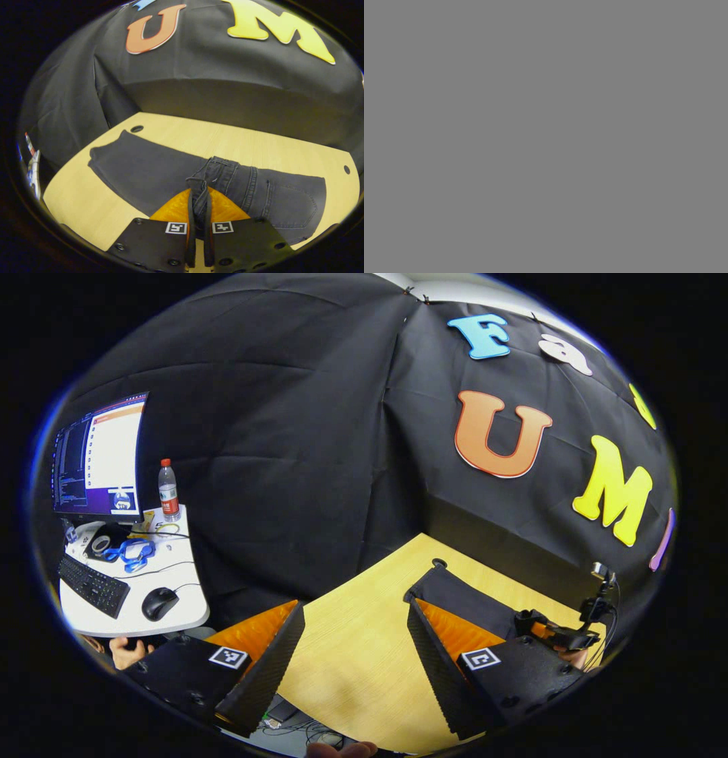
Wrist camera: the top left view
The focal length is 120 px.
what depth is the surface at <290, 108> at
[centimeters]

Approximately 25.9 centimeters.

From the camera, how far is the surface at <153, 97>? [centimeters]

51.5 centimeters, roughly.

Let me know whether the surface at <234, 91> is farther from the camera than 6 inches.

Yes

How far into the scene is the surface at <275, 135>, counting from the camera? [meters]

It's about 0.329 meters away.

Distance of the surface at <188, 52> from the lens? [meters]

I'd say 0.324 meters.

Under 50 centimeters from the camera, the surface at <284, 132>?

Yes

